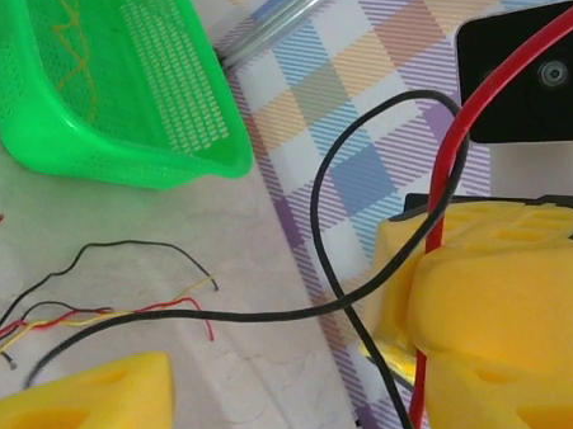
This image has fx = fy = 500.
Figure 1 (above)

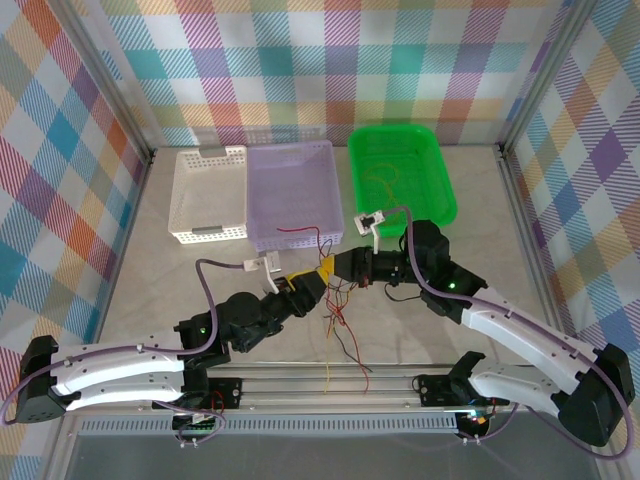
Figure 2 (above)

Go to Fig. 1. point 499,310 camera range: 88 mm
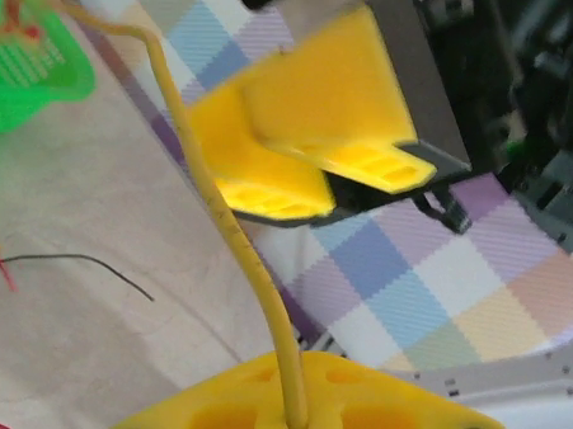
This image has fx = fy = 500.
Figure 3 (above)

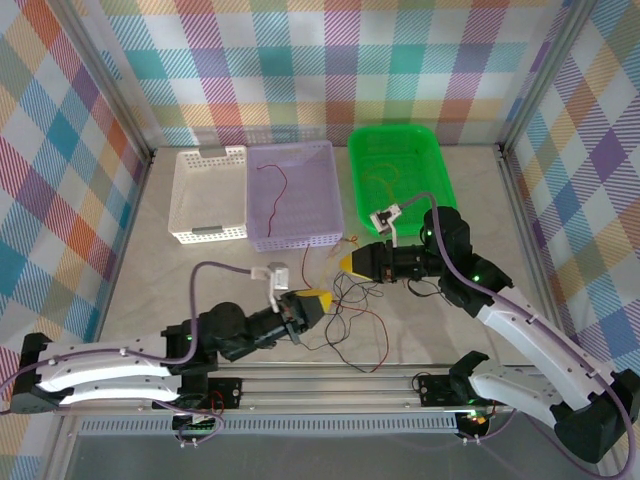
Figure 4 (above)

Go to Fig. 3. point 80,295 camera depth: 458 mm
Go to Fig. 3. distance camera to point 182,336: 524 mm
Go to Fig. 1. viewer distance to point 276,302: 635 mm
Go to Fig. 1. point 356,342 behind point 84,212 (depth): 314 mm
